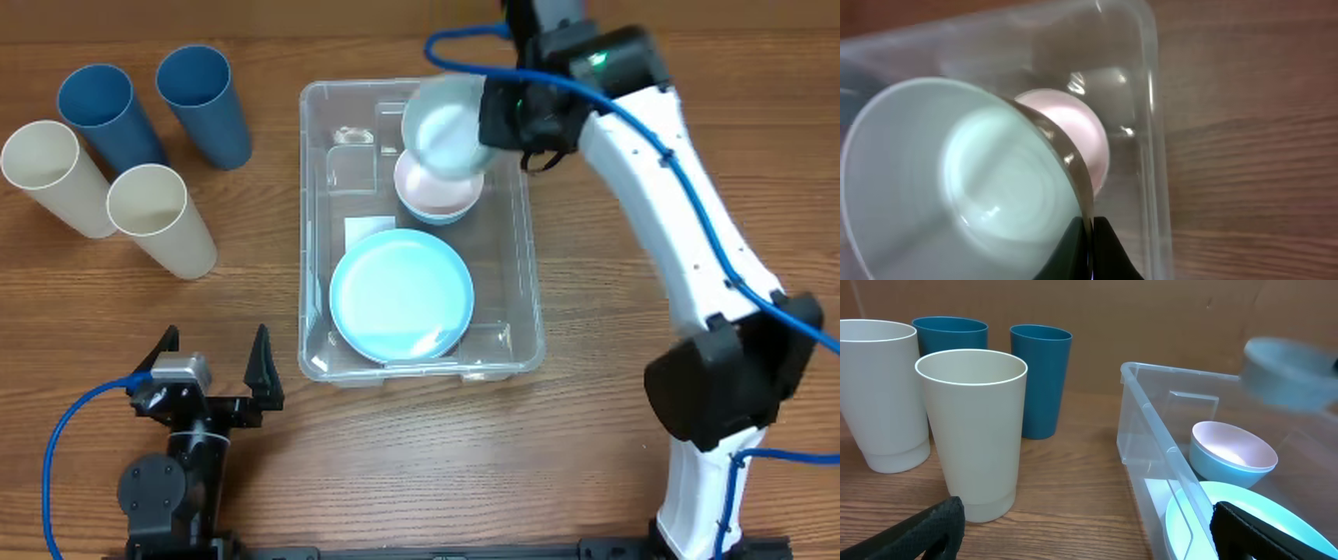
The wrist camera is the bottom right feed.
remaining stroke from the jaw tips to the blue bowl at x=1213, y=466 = 213 millimetres
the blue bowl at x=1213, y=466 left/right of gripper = right
